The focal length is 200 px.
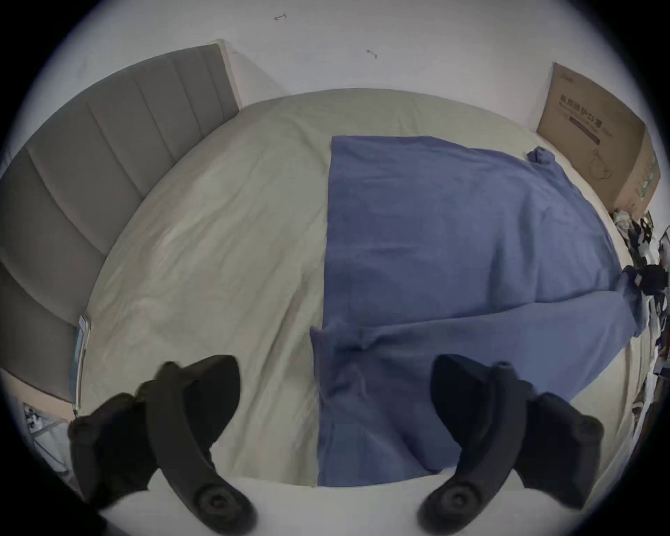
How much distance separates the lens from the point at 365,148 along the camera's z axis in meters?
0.257

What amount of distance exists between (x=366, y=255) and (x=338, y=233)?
3.4 centimetres

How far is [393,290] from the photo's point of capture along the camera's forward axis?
0.145 meters

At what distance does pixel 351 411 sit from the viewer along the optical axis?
104mm

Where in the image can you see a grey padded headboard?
[90,163]

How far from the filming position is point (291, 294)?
15.0 centimetres

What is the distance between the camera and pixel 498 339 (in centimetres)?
11.5

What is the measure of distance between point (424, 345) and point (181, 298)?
21.7 centimetres

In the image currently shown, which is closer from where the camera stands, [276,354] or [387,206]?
[276,354]

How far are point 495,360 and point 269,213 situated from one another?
0.249 metres

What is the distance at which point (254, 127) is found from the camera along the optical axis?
38.1cm

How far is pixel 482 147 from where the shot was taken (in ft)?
0.888

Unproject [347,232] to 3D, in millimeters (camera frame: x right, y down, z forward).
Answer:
(11, -33, 176)

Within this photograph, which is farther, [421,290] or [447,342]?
[421,290]

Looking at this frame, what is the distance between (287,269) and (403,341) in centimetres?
10.6

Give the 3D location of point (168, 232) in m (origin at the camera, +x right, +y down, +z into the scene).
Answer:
(-0.232, -0.051, 0.210)

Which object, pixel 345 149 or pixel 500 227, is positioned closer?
pixel 500 227

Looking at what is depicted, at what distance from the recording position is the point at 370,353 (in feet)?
0.408
